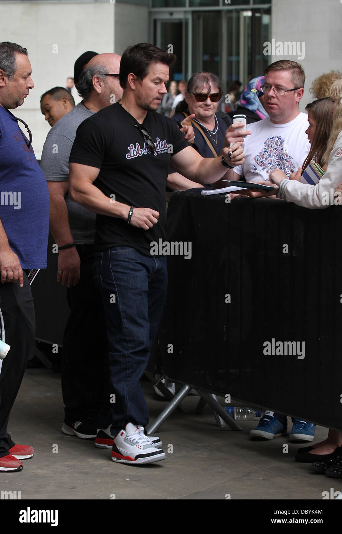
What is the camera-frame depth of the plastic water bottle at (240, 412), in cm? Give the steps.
Opposite edges: (224, 410), (261, 412)
Physical size parallel to the image plane ≈ 25.4 cm
Size in the image = √((261 - 224)² + (412 - 410)²) = 37 px
Focal length ≈ 730 px
Depth = focal length · physical size / size in the image = 730 · 25.4 / 37 = 501.1 cm
